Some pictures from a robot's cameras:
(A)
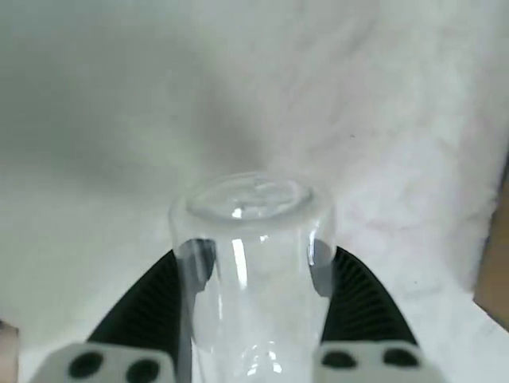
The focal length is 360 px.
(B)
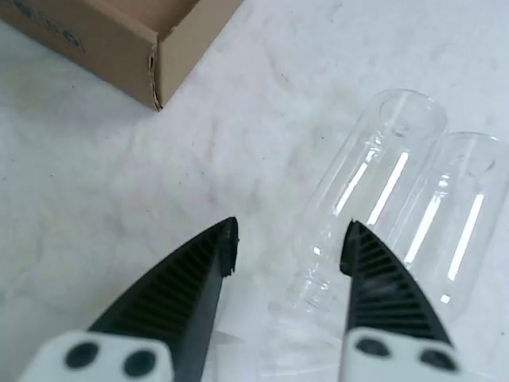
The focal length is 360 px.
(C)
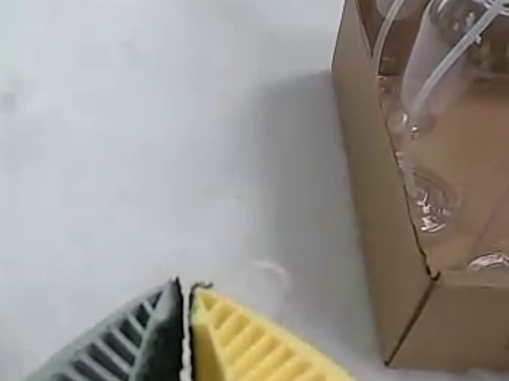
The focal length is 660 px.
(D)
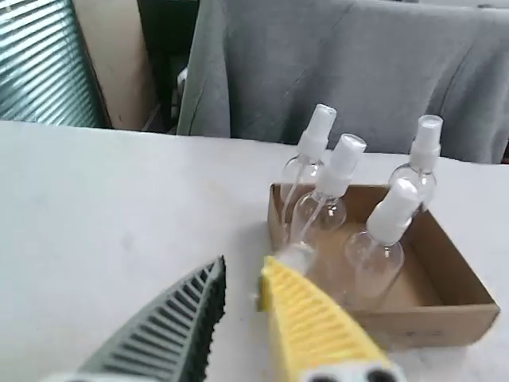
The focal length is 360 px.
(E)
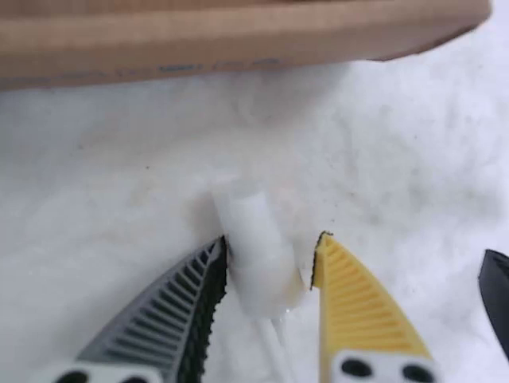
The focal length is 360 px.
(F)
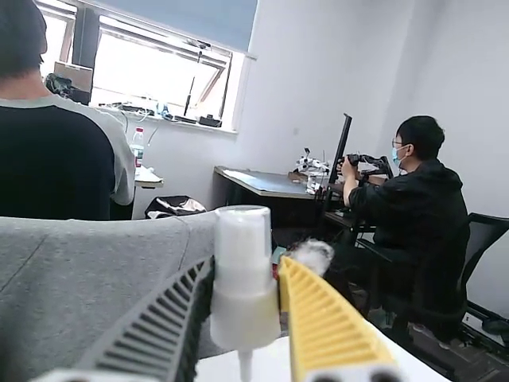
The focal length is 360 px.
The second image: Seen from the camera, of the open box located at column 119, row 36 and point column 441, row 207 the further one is point column 441, row 207.
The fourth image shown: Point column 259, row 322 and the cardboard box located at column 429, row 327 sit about 13 centimetres from each other.
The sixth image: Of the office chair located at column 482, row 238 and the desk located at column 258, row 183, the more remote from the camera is the desk.
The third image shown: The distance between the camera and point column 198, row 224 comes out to 24 centimetres.
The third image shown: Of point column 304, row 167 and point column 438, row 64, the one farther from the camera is point column 304, row 167.
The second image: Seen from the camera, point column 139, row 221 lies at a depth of 18 centimetres.
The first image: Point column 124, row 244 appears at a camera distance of 14 centimetres.
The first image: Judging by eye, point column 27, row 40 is 11 centimetres from the camera.
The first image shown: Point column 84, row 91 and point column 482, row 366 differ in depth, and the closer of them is point column 84, row 91.
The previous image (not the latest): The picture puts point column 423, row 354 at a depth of 8 centimetres.
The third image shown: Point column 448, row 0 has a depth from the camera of 19 centimetres.
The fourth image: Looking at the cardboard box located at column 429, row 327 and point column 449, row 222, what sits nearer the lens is the cardboard box located at column 429, row 327.
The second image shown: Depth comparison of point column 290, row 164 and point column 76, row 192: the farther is point column 290, row 164.
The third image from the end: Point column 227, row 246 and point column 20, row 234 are 20 centimetres apart.
